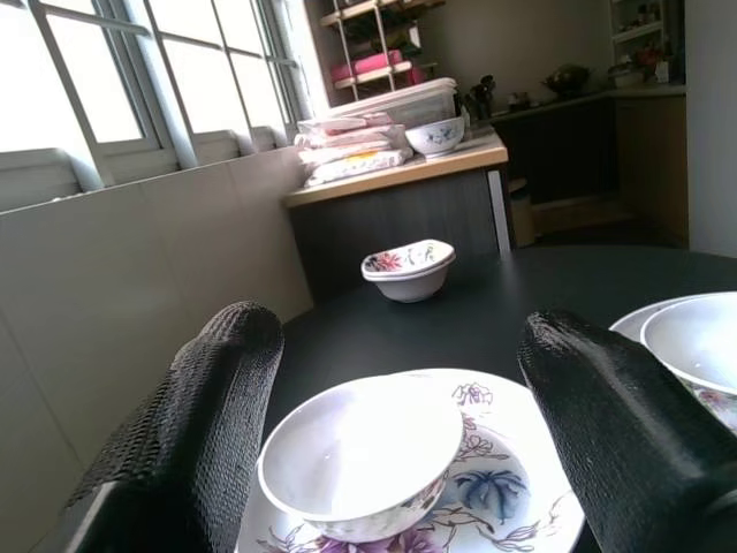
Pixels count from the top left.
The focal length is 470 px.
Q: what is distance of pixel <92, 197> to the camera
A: 45.5 centimetres.
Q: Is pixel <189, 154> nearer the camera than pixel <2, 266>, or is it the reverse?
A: Pixel <2, 266>.
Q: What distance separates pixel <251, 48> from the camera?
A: 103.5 centimetres.
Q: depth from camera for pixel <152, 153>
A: 69.7 centimetres.
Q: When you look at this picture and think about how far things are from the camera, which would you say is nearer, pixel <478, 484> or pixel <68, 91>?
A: Pixel <478, 484>.
